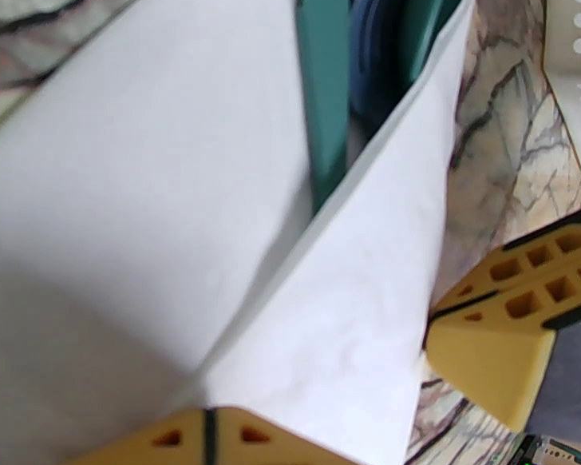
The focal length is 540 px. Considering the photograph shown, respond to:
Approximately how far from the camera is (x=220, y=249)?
9.3cm

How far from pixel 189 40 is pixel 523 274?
0.12 meters

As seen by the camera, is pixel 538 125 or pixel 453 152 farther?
pixel 538 125

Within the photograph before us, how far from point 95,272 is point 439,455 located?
0.21 meters

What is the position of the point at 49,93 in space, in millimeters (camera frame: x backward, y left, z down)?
(-63, 31, -18)

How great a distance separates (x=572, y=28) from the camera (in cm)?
22.6

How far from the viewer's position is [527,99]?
0.739 ft

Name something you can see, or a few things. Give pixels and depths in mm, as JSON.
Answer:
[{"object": "green handle", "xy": [322, 34], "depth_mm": 97}, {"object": "napkin", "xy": [130, 219], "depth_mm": 77}]

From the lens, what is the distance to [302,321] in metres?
0.11

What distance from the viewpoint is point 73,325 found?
0.07 meters

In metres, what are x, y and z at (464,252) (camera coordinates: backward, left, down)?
(-0.184, -0.063, 0.009)

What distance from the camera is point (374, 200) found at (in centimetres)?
11.2

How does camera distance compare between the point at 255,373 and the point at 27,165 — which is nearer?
the point at 27,165

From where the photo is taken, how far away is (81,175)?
7.0cm

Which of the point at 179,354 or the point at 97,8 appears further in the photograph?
the point at 179,354

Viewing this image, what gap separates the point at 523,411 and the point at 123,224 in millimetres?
118

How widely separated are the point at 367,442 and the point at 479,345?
0.04 meters

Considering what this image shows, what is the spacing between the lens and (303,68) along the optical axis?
9.8cm
